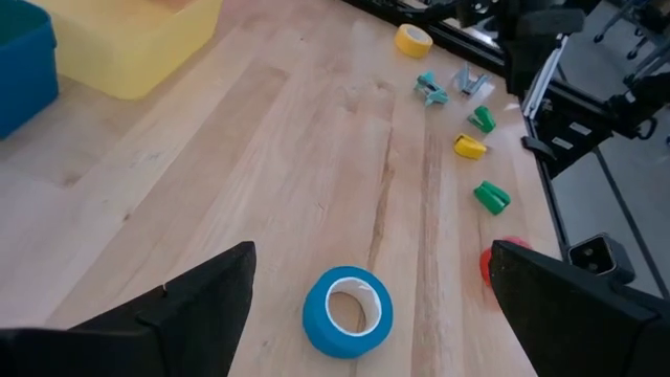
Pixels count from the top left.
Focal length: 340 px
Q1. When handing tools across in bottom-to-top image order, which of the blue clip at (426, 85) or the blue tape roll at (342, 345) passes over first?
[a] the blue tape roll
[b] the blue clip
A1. a

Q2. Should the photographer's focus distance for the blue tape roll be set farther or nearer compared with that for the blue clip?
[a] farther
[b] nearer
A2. b

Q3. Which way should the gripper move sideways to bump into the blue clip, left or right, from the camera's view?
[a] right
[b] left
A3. a

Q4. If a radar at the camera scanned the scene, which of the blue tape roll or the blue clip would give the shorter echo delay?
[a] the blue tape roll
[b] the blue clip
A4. a

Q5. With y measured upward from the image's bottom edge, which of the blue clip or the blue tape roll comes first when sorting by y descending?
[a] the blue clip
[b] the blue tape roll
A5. a

